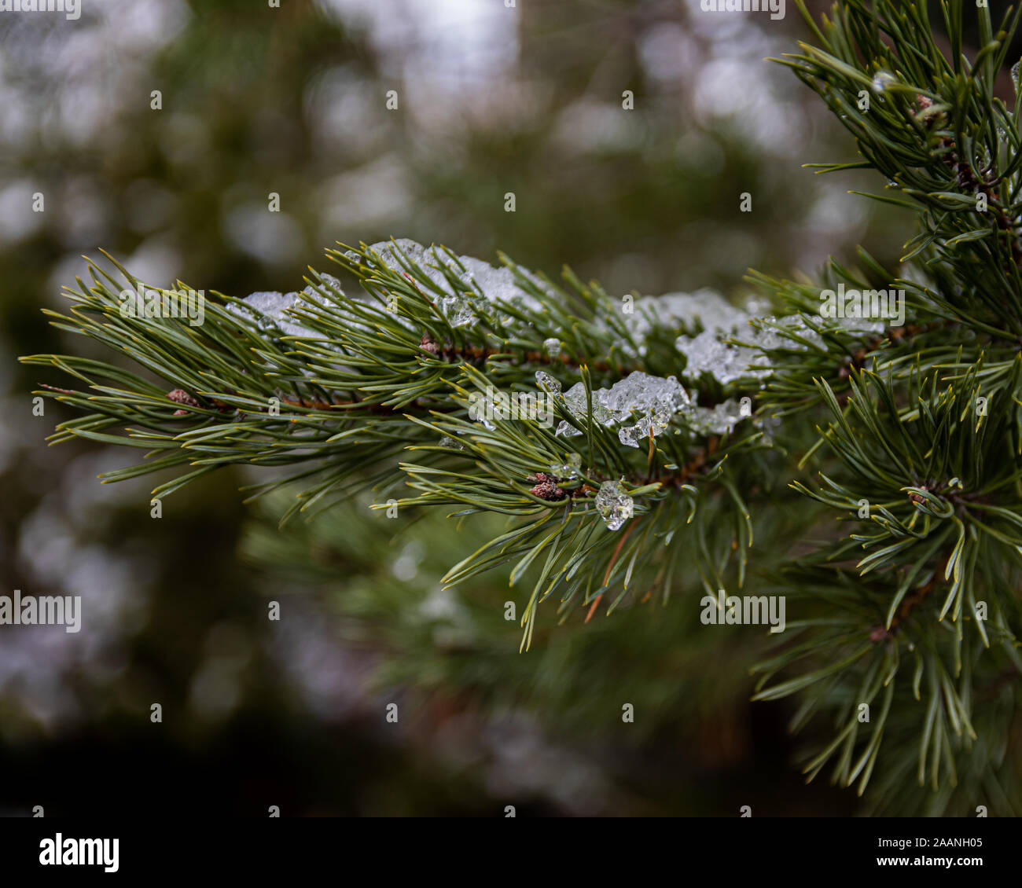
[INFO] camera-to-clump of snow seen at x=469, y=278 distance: 243 mm
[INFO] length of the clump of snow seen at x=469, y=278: 70 mm
